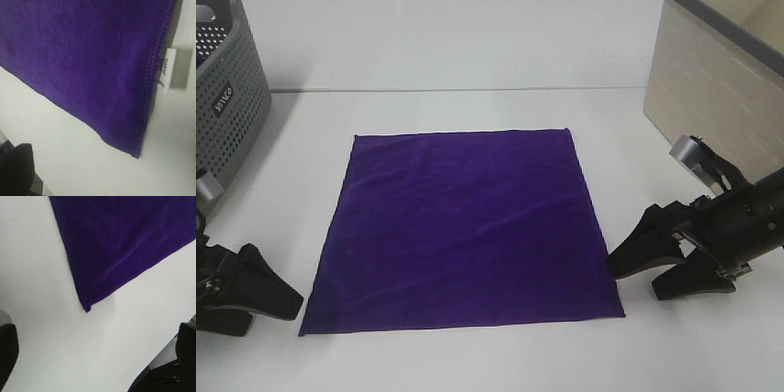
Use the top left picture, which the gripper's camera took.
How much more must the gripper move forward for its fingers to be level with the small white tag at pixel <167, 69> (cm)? 2.8 cm.
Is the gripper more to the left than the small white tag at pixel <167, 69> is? Yep.
